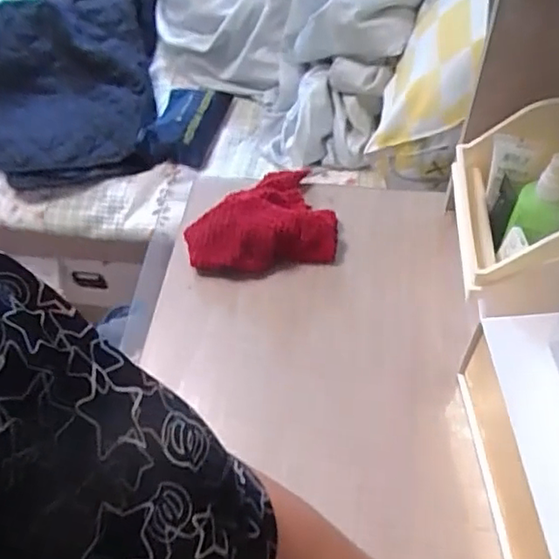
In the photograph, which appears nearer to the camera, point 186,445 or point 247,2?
point 186,445

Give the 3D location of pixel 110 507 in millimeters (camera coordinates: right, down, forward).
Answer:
(-64, 86, 226)

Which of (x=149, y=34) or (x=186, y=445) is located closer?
(x=186, y=445)

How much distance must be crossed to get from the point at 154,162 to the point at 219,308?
0.627 meters

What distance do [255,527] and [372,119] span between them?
3.056ft

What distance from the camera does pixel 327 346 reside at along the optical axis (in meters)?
0.606

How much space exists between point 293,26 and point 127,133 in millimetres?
396

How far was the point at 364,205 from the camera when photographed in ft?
2.222

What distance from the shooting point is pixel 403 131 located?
3.011 feet

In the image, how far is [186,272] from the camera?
2.082 feet

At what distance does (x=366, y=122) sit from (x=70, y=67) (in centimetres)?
69.4

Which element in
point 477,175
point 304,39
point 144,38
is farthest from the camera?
point 144,38

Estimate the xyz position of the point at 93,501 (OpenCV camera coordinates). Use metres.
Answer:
(-0.068, 0.082, 0.220)

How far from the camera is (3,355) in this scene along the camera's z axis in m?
0.205

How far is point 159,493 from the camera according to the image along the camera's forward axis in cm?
23.4

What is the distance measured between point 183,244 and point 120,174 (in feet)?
1.885

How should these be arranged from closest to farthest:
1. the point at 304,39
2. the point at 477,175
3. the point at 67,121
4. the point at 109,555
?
the point at 109,555
the point at 477,175
the point at 304,39
the point at 67,121

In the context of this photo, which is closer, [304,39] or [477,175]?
[477,175]

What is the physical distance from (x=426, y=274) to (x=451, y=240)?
0.048 meters

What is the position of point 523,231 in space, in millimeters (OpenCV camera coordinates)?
(214, -42, 513)

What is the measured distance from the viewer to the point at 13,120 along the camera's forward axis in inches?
48.42

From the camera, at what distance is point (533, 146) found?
19.81 inches

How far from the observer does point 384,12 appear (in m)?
0.998
